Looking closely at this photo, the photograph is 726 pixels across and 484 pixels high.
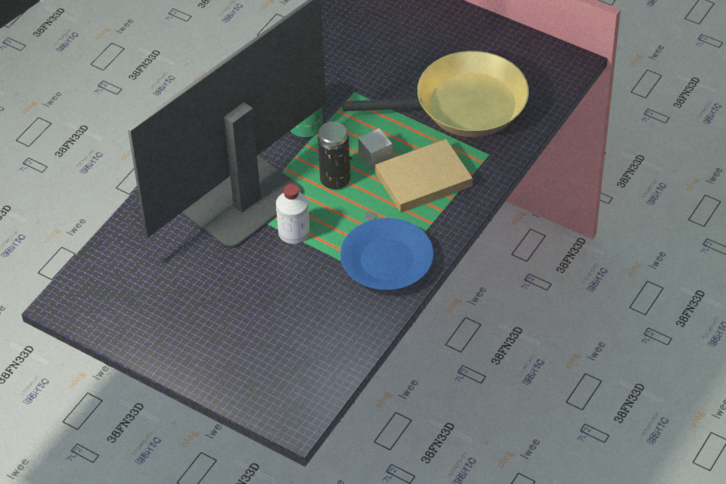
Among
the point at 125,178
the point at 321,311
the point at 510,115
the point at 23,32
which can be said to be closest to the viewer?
the point at 321,311

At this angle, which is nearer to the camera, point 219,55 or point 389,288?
point 389,288

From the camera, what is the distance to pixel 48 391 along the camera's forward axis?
4594mm

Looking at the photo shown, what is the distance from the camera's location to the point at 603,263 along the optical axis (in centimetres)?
480.5

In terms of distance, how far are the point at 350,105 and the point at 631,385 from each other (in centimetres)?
96.6

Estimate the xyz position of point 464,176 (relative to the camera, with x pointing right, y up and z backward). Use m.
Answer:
(0.212, 0.136, -4.128)

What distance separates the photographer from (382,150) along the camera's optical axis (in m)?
4.16

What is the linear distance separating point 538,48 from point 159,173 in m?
1.01

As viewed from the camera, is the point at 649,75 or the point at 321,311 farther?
the point at 649,75

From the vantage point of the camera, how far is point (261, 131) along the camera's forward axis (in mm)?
4037

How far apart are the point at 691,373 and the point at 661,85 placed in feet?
3.05

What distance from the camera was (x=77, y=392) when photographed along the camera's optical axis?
180.74 inches

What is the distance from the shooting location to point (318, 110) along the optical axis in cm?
420.2

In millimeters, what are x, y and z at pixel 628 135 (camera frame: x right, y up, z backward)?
(679, 272, -5073)

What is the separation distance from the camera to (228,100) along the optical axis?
3886 millimetres

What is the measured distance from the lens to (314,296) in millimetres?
3969

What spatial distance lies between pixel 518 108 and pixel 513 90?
0.07m

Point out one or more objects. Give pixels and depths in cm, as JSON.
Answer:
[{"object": "jar", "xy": [333, 155], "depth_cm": 406.1}, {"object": "pan", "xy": [463, 94], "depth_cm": 431.5}]
